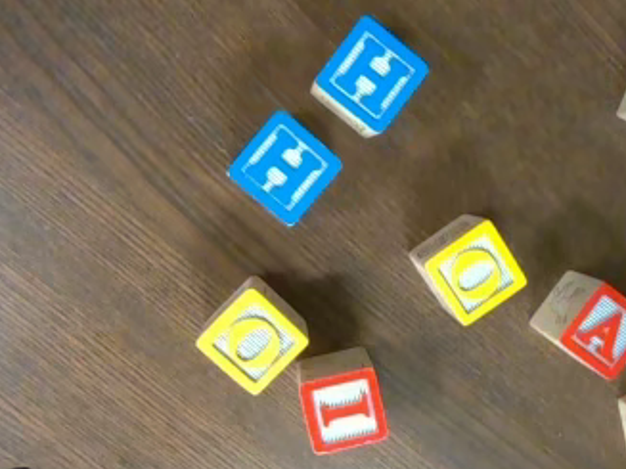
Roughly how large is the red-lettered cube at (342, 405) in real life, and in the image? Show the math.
Real size ~ 3.6 cm
Edges: (331, 355), (352, 447)
Size in the image = sqrt((352 - 331)**2 + (447 - 355)**2) = 94 px
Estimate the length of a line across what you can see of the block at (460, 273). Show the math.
Real size ~ 3.2 cm
Edges: (434, 291), (504, 244)
Size in the image = sqrt((504 - 434)**2 + (291 - 244)**2) = 84 px
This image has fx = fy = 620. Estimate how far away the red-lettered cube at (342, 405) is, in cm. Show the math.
Distance = focal length * real size / size in the image = 620 * 3.6 / 94 = 23.7 cm
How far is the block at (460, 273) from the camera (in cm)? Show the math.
Distance = focal length * real size / size in the image = 620 * 3.2 / 84 = 23.6 cm
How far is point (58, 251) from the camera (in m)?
0.245
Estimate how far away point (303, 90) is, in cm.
24.6
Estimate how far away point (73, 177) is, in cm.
24.1
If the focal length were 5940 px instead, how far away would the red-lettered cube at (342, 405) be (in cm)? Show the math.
Distance = focal length * real size / size in the image = 5940 * 3.6 / 94 = 227.5 cm
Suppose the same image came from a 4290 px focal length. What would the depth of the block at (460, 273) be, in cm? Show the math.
Distance = focal length * real size / size in the image = 4290 * 3.2 / 84 = 163.4 cm
